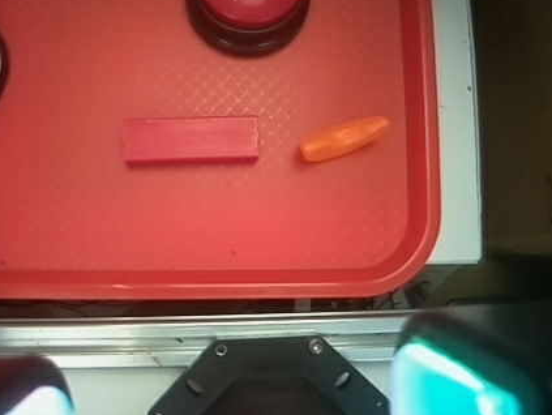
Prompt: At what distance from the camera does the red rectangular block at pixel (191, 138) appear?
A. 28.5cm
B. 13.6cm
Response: A

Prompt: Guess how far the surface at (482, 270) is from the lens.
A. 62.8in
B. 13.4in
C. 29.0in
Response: B

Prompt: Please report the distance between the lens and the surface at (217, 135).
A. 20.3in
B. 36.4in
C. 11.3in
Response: C

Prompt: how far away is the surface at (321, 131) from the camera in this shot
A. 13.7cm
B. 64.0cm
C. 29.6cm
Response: C

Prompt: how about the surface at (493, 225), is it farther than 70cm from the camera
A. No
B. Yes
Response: A

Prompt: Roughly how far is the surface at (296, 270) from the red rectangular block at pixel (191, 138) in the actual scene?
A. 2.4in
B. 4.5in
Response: B

